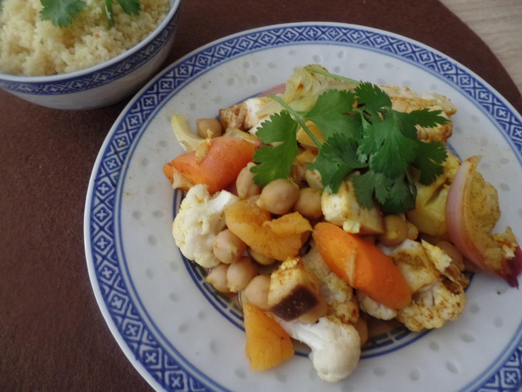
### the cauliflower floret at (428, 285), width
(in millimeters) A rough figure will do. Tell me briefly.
About 31mm.

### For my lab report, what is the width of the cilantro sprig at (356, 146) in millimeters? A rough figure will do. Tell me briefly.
Around 43mm, I'd say.

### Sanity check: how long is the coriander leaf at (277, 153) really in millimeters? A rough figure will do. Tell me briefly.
Roughly 28mm at its longest.

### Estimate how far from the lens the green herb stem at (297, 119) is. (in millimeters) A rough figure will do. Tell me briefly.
Maybe 184mm.

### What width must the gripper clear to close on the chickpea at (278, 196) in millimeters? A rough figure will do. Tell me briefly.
Around 12mm across.

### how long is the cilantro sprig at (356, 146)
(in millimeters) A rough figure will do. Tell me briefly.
Looks like 68mm.

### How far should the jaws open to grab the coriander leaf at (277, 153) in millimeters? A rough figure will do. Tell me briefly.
Just about 17mm.

